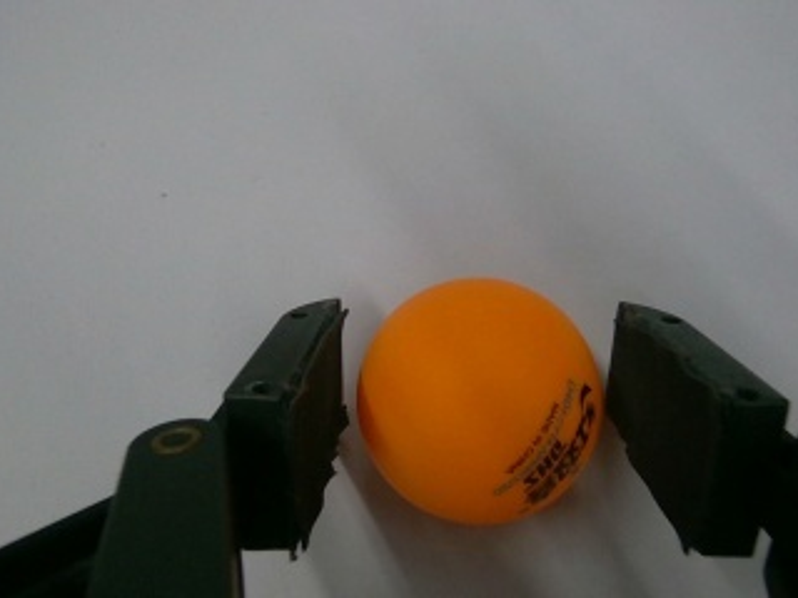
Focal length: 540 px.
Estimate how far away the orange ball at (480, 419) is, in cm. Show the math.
Physical span ≈ 3.6 cm
Endpoints: (480, 280), (480, 522)
Apparent span = 522 - 280 = 242 px
Depth = focal length · physical span / apparent span = 540 · 3.6 / 242 = 8.0 cm
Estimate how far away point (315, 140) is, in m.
0.13
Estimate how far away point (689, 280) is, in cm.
11.6
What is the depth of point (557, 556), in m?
0.10
